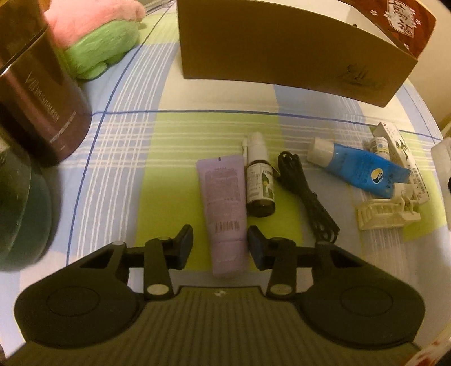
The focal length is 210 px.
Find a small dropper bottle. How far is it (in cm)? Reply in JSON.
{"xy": [260, 205], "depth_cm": 16.9}
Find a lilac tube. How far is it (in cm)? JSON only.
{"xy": [221, 176], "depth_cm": 18.1}
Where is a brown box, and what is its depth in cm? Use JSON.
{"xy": [229, 40], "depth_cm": 20.3}
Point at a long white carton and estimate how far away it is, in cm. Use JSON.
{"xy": [386, 130], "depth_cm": 21.7}
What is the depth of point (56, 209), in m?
0.173
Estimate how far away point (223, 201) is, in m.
0.164
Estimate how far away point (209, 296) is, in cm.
5.8
